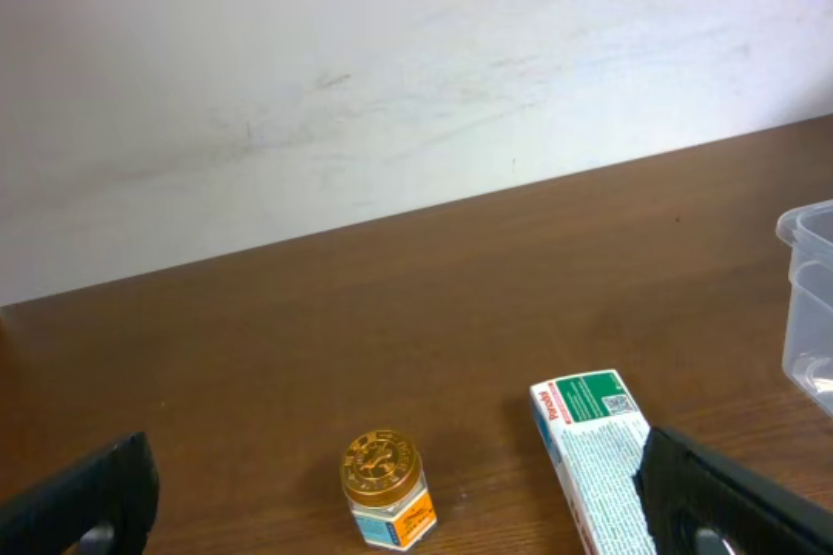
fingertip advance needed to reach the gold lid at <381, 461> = 10.7 centimetres.
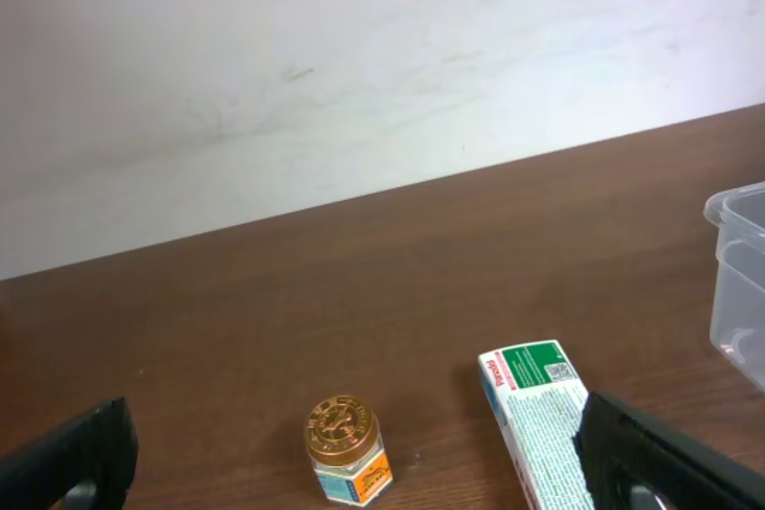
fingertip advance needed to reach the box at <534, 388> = 13.2 centimetres.
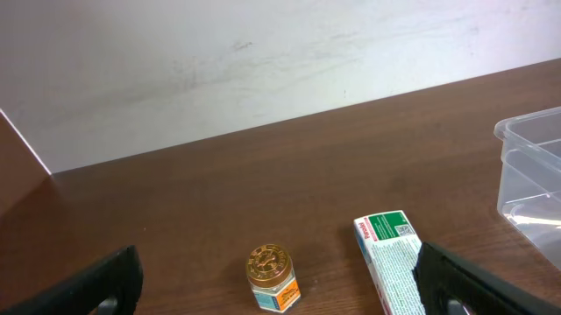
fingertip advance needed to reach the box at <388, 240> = 13.3 centimetres.
